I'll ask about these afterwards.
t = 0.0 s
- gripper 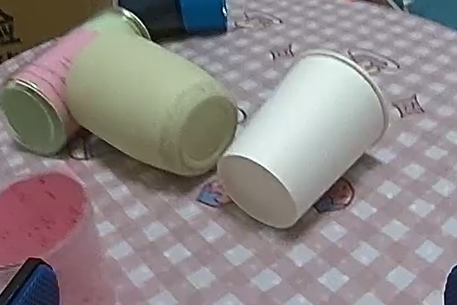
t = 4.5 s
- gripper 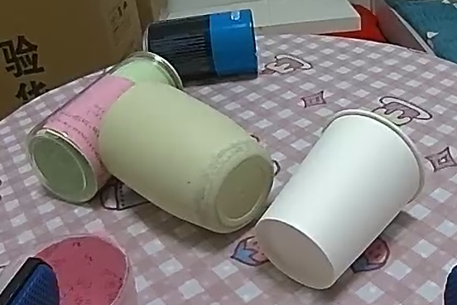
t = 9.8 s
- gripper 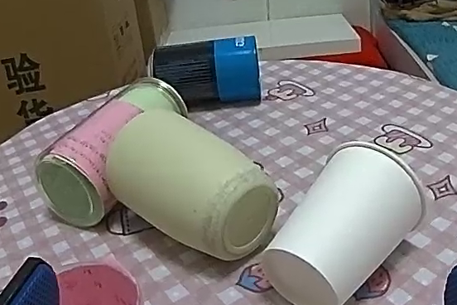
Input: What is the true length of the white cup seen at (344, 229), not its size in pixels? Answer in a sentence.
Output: I make the white cup seen at (344, 229) about 10.4 cm.
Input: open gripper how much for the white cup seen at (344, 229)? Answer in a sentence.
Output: It's about 5.9 cm across.
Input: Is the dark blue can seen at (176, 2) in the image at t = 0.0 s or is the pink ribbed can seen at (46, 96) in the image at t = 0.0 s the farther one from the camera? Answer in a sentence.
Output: The dark blue can lies farther out.
